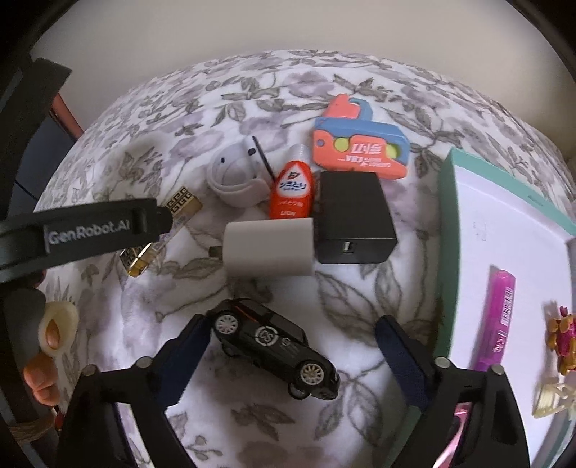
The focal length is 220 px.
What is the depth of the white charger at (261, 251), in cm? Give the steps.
Physical size ≈ 2.6 cm
Opposite edges: (260, 220), (262, 276)
Size in the image = √((262 - 260)² + (276 - 220)²) = 56 px
Distance = focal length · physical size / size in the image = 220 · 2.6 / 56 = 10.2 cm
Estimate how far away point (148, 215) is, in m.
0.081
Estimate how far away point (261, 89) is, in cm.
22.6
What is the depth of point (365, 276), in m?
0.128
